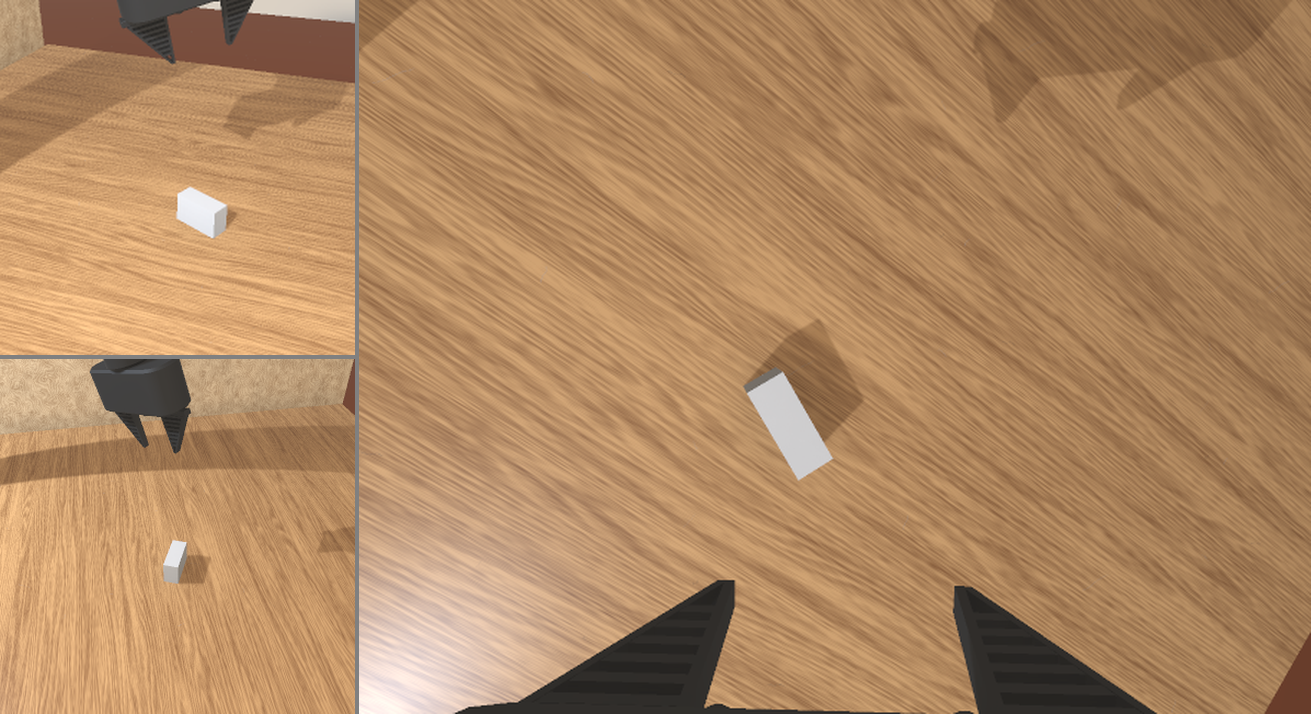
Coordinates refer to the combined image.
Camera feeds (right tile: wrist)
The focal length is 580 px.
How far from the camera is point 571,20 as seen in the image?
0.298 meters

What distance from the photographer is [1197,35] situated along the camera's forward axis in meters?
0.379

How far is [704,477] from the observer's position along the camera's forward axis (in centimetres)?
32.7

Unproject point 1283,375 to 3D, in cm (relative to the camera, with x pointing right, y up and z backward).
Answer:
(32.4, -1.3, -41.0)

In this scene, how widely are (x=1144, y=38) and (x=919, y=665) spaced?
0.428 metres

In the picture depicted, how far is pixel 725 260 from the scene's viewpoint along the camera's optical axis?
1.057ft

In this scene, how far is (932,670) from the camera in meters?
0.364

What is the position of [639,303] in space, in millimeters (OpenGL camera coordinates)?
(-106, 29, -314)

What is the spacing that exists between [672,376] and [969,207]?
0.202 m

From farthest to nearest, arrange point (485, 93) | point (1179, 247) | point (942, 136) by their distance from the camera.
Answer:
point (1179, 247), point (942, 136), point (485, 93)

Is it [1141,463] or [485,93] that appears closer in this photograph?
[485,93]

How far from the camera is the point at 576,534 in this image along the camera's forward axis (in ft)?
1.032

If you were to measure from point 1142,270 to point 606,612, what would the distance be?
1.275 ft

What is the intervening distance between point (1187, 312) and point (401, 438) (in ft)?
1.553

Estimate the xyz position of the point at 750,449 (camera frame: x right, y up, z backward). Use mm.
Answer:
(-48, -53, -332)

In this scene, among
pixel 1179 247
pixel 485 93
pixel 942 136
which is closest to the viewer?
pixel 485 93

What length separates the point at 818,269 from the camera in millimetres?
334

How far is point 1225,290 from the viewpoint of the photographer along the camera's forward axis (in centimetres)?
39.5

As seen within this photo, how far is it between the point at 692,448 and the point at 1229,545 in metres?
0.380

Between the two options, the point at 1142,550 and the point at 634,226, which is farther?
the point at 1142,550

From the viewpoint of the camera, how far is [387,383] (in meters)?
0.291

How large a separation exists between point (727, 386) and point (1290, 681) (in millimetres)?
2061
